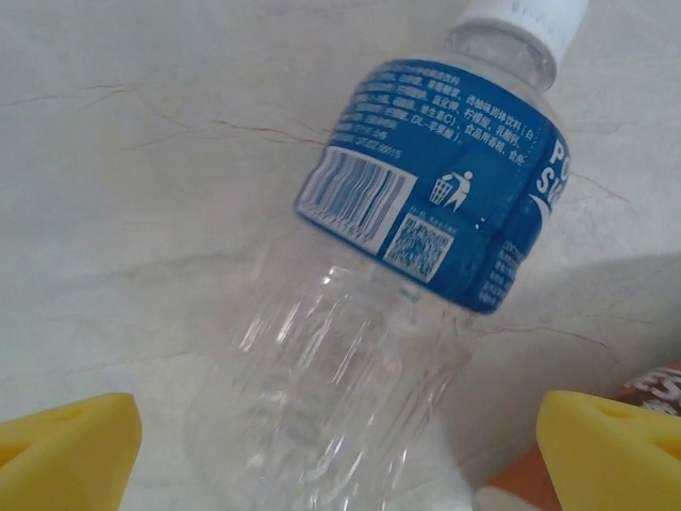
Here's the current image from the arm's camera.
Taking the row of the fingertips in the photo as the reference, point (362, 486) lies below it.
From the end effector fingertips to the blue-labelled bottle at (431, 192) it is 5.3 centimetres.
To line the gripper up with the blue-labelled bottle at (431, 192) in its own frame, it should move 2.0 centimetres to the right and 4.5 centimetres up.
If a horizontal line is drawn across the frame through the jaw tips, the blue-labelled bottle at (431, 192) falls above it.
